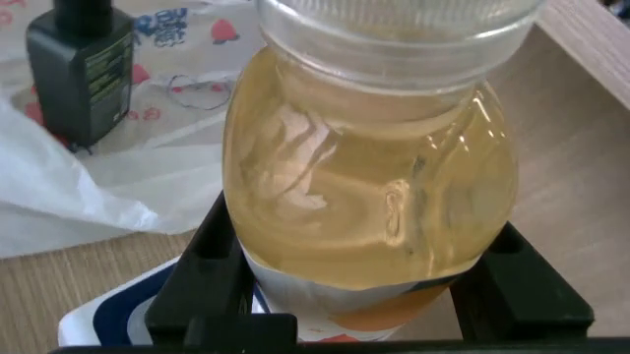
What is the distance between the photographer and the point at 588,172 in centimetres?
32.9

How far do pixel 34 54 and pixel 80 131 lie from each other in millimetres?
62

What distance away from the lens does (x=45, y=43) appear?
196 millimetres

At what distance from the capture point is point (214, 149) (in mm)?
318

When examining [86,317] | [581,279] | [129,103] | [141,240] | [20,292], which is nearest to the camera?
[86,317]

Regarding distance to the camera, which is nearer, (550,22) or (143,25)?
(550,22)

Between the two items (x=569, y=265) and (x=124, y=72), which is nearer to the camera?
(x=124, y=72)

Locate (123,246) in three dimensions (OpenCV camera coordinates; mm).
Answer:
(-141, 53, 236)

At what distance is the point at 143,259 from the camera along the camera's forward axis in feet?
0.78

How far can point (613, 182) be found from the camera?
0.32m

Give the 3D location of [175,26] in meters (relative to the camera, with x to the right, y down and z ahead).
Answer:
(-0.140, -0.151, 0.323)

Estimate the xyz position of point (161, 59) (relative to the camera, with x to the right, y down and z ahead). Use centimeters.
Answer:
(-15.6, -11.9, 32.9)

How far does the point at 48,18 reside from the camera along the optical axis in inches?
7.84

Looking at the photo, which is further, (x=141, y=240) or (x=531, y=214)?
(x=531, y=214)

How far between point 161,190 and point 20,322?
0.11 m

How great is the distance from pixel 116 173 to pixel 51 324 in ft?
0.37

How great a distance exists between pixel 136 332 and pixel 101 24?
189mm

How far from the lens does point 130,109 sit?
1.000 feet

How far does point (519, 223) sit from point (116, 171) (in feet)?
1.44

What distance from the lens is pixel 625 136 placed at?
295 millimetres

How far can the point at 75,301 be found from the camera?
0.671ft

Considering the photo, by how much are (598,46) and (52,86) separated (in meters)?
0.35

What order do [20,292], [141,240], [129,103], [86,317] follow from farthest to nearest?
[129,103], [141,240], [20,292], [86,317]
